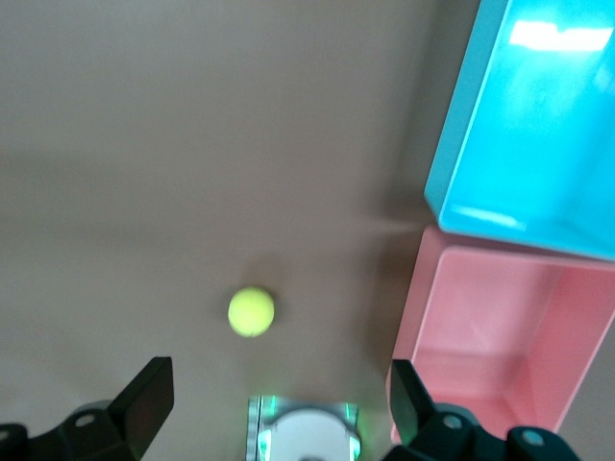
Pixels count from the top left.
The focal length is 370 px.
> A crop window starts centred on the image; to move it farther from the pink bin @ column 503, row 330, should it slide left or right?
left
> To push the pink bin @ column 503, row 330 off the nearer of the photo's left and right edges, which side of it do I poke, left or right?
left
